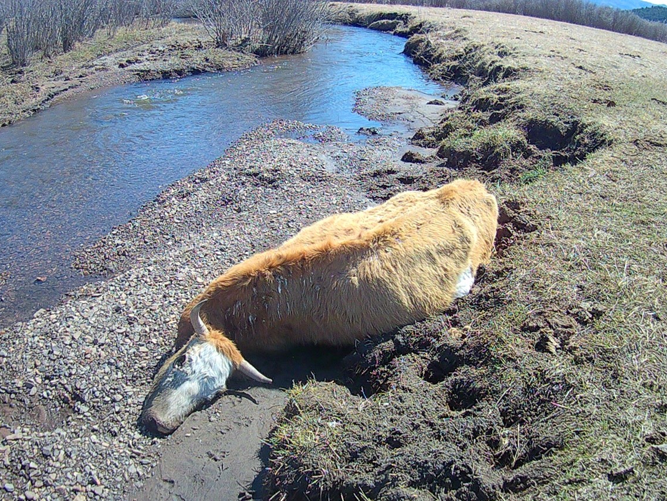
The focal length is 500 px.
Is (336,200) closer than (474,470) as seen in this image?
No

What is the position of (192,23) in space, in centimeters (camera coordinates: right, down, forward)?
(-963, -1543, 3388)

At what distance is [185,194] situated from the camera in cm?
1001

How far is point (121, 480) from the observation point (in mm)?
4487

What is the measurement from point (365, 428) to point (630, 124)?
8643 mm

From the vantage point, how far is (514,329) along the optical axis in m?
4.69

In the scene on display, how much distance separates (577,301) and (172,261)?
554 cm

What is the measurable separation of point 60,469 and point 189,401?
1250 millimetres

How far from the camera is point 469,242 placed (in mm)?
5817

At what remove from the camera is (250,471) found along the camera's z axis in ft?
14.5

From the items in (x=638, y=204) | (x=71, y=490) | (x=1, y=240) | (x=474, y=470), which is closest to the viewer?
(x=474, y=470)

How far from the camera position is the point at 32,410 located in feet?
17.1

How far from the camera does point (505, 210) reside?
7.01 meters

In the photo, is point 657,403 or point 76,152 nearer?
point 657,403

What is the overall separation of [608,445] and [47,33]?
25.8m

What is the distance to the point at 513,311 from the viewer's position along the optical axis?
4923 millimetres

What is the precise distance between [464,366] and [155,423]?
2985 mm

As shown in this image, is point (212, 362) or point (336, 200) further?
point (336, 200)

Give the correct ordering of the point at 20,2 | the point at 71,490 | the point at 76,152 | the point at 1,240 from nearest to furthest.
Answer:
the point at 71,490 → the point at 1,240 → the point at 76,152 → the point at 20,2

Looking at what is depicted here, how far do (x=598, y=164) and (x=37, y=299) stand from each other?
29.4ft

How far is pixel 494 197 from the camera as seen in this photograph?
21.7ft

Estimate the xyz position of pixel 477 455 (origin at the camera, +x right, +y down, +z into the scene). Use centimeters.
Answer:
(103, 147, 358)

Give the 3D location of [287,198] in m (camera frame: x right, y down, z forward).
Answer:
(-0.87, -1.00, 9.50)
